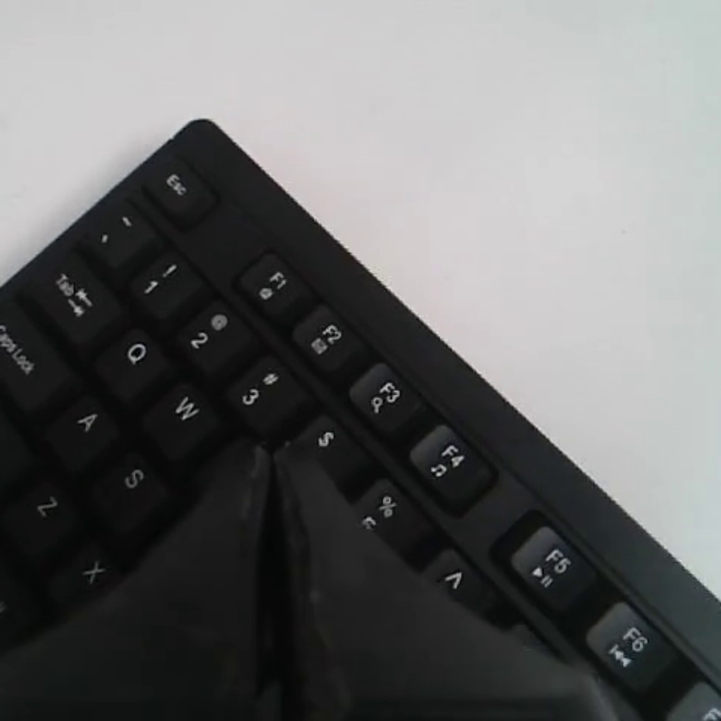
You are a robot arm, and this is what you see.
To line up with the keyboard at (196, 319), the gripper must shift left.
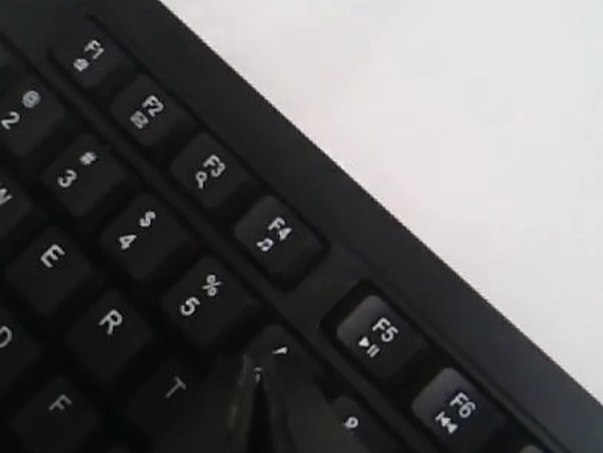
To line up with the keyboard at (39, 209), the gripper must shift left.
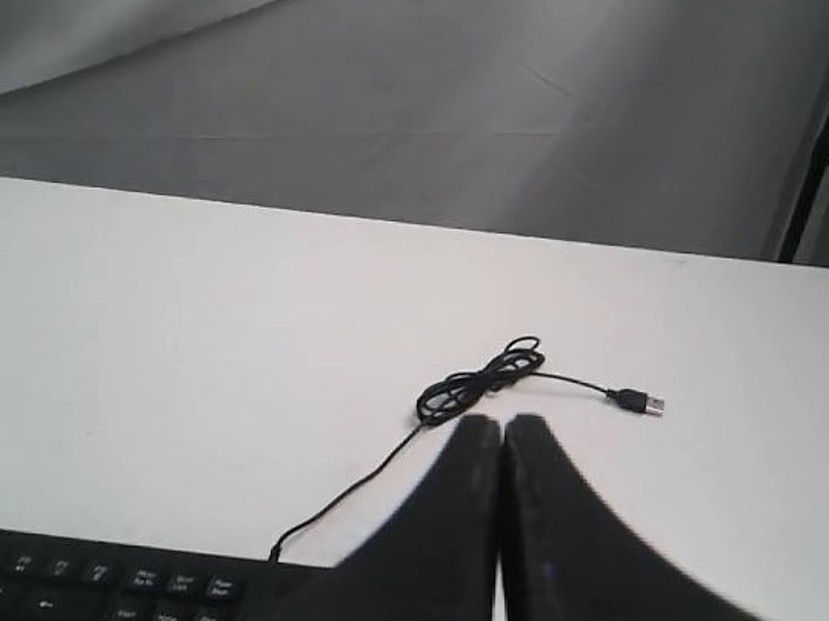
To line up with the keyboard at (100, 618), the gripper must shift left.
